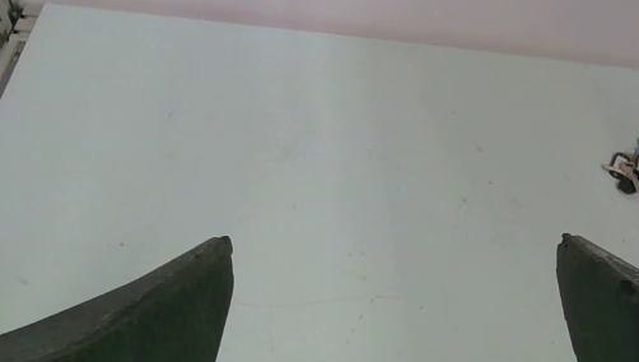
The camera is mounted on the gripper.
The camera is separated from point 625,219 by 61 centimetres.
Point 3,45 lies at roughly 71 centimetres from the camera.
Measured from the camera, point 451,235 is 57 centimetres away.
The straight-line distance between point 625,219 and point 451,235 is 23 centimetres.
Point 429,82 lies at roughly 71 centimetres from the camera.
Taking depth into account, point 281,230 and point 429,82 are 30 centimetres apart.
